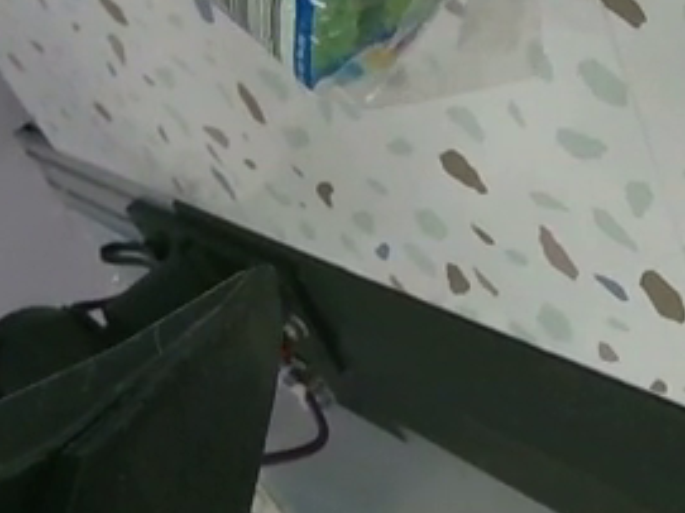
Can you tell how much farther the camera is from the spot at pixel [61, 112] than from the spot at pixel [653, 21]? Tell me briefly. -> Around 18.4 in deeper.
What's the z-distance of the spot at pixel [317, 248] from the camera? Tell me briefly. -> It's 18.5 in away.
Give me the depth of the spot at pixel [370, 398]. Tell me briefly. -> Maybe 21.7 in.
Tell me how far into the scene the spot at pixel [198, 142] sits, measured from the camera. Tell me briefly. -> About 19.7 in from the camera.
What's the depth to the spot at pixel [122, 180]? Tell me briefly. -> That's 26.4 in.
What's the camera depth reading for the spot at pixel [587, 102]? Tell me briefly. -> I'd estimate 9.5 in.
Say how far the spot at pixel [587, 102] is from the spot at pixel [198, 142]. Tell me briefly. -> Estimated: 11.4 in.
